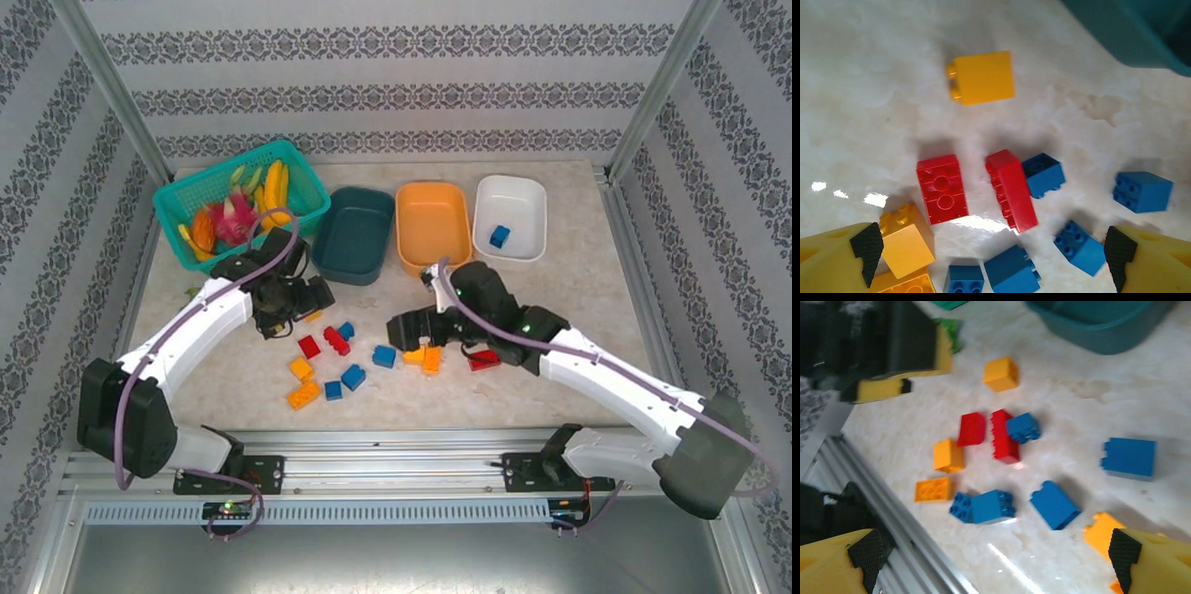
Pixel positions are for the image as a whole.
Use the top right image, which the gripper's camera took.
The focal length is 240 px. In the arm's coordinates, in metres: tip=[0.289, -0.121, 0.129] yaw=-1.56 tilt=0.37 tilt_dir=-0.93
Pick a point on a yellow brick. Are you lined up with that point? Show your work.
Yellow brick: at (982, 76)
Going straight down, the gripper lands at: (956, 166)
Offset right in the picture ≈ 0.018 m
Offset up in the picture ≈ 0.064 m
Picture right, in the arm's axes = (cos(yaw), sin(yaw)) = (cos(-1.56), sin(-1.56)) = (0.011, -1.000)
Picture up, in the arm's axes = (-sin(yaw), cos(yaw)) = (1.000, 0.011)
Move = offset right * picture right + offset up * picture up = 0.018 * (0.011, -1.000) + 0.064 * (1.000, 0.011) = (0.064, -0.017) m
New position = tip + move = (0.289, -0.121) + (0.064, -0.017) = (0.353, -0.138) m
Distance to move = sqrt(0.064^2 + (-0.017)^2) = 0.066 m
Lined up (within 0.02 m)? 0.066 >= 0.02, so no
